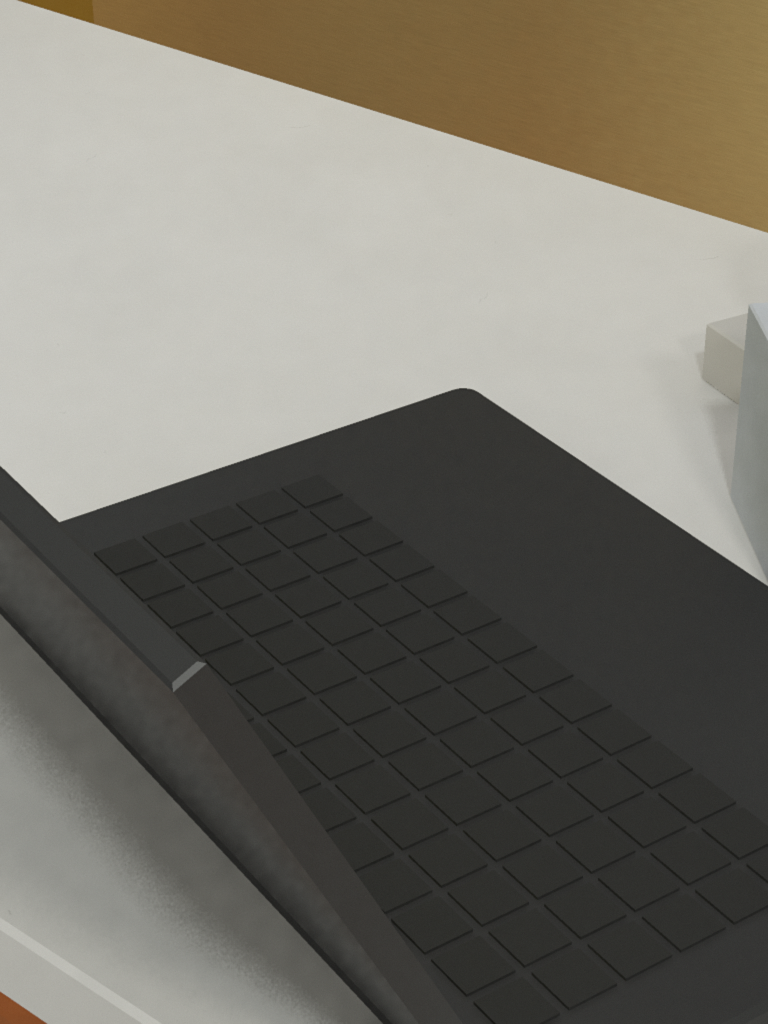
pixel [644, 910] z distance from camera: 595 millimeters
d(the laptop at [438, 711], pixel [376, 886]): 82 millimeters
depth order pixel [589, 579] vs pixel [376, 886] - farther: pixel [589, 579]
the laptop at [438, 711] or pixel [399, 200] nearer camera: the laptop at [438, 711]
